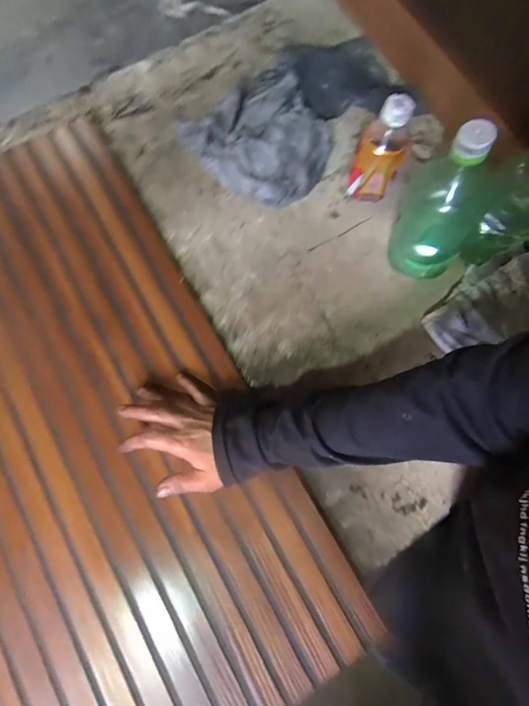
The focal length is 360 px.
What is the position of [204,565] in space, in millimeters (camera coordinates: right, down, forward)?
(-66, 233, 398)

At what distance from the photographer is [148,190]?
1.675ft

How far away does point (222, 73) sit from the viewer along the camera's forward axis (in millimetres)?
548

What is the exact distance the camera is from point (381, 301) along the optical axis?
484 mm

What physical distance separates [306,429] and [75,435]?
26.8 centimetres

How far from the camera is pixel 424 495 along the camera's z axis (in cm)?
43.3

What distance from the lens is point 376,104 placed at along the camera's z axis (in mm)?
544

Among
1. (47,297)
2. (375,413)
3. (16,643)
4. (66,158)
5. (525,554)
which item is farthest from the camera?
(66,158)

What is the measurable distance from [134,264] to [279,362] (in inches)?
8.98

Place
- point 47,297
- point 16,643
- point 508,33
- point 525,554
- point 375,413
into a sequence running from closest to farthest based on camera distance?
point 525,554 < point 375,413 < point 16,643 < point 47,297 < point 508,33

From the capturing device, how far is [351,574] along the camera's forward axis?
396 millimetres

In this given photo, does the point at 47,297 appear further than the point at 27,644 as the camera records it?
Yes

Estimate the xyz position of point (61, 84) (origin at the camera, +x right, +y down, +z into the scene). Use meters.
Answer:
(-0.940, -1.240, 1.676)

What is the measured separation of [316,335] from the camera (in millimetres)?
472

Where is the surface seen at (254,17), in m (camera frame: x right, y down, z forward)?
(-0.017, -0.543, 0.587)

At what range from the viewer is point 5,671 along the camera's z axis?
1.199ft

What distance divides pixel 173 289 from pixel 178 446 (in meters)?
0.204

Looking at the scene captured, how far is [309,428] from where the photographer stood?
13.65 inches

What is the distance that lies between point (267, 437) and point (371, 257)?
0.298 metres

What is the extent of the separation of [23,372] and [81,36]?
1.904m

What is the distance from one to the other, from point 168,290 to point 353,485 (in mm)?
333

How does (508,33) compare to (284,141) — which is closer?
(284,141)
